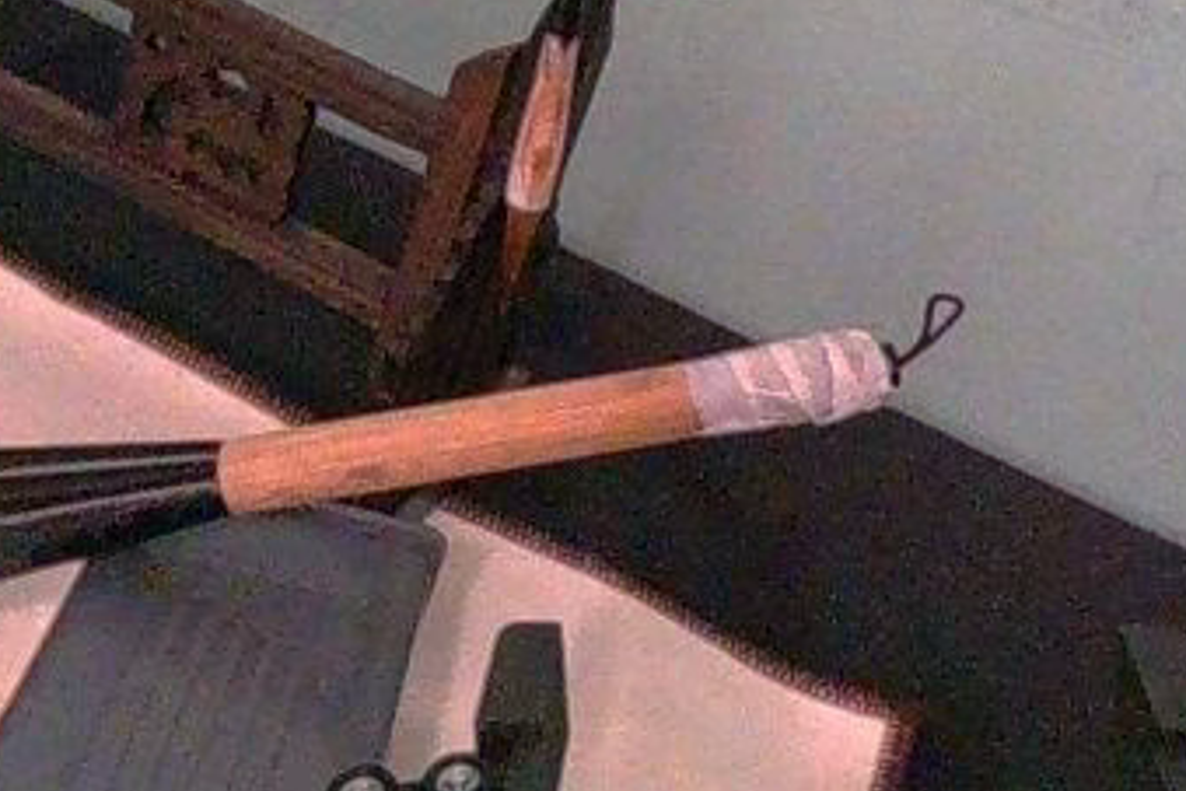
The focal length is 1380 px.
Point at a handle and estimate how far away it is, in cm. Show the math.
Pixel: (806, 379)
Opposite edges: (217, 479), (890, 367)
Size in pixels = √((890 - 217)² + (479 - 367)²) = 682 px
Actual size ≈ 11.5 cm
Distance from the camera = focal length × actual size / size in pixels = 1380 × 11.5 / 682 = 23.3 cm
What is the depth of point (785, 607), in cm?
36.6
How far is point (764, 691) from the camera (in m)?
0.332
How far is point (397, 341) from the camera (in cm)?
30.7
